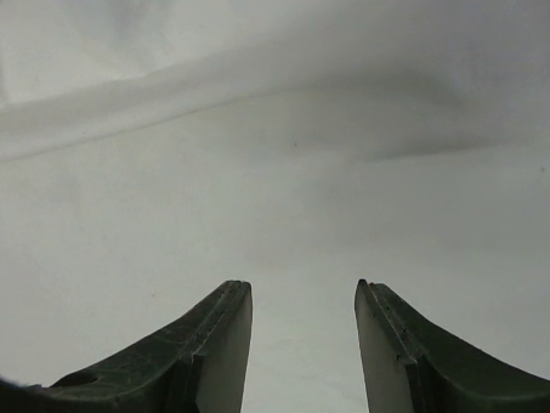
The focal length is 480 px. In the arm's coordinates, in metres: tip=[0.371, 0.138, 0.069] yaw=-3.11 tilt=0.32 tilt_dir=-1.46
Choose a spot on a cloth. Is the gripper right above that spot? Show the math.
Cloth: pixel (446, 118)
Going straight down, the gripper lands at: (301, 192)
Offset right in the image ≈ 0.055 m
Offset up in the image ≈ 0.034 m
Image right, in the arm's axes = (cos(yaw), sin(yaw)) = (cos(-3.11), sin(-3.11)) = (-1.000, -0.032)
Image up, in the arm's axes = (-sin(yaw), cos(yaw)) = (0.032, -1.000)
Move = offset right * image right + offset up * image up = 0.055 * (-1.000, -0.032) + 0.034 * (0.032, -1.000) = (-0.054, -0.036) m
Target = tip + move = (0.371, 0.138) + (-0.054, -0.036) = (0.317, 0.102) m
Length of the move = sqrt((-0.054)^2 + (-0.036)^2) = 0.065 m
Lined up (within 0.02 m)? 0.065 >= 0.02, so no
